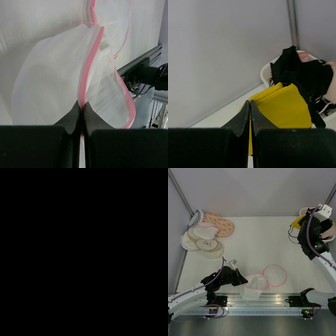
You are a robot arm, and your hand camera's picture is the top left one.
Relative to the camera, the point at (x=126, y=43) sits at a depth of 0.377 metres.
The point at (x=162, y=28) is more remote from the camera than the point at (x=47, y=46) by 0.449 metres.
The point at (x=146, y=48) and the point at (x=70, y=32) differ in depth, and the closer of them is the point at (x=70, y=32).
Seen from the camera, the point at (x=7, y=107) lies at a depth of 0.168 metres.
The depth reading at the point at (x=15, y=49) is 0.158 metres.
